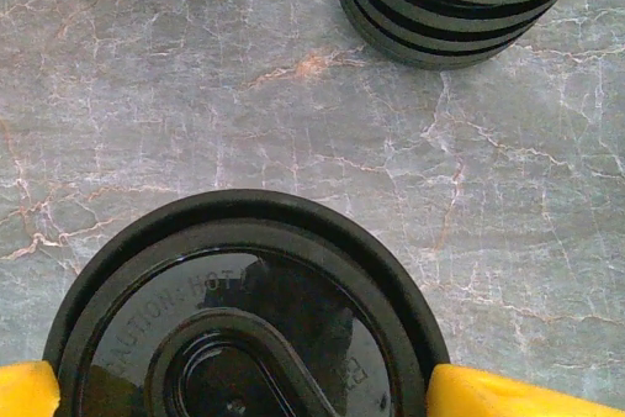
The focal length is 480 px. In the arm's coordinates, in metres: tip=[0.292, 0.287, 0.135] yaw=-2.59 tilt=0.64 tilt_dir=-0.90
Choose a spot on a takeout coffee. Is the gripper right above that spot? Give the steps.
Takeout coffee: at (237, 384)
Where the gripper would land: (243, 388)
Error right in the image ≈ -0.002 m
Error up in the image ≈ 0.001 m
Image right, in the arm's axes = (cos(yaw), sin(yaw)) = (cos(-2.59), sin(-2.59)) = (-0.852, -0.524)
Image up, in the arm's axes = (-sin(yaw), cos(yaw)) = (0.524, -0.852)
Move = error right · image right + error up · image up = -0.002 · (-0.852, -0.524) + 0.001 · (0.524, -0.852) = (0.002, 0.000) m
Target = tip + move = (0.292, 0.287) + (0.002, 0.000) = (0.294, 0.287) m
Length of the move = √(0.002² + 0.000²) = 0.002 m
Lined up (within 0.02 m)? 0.002 < 0.02, so yes
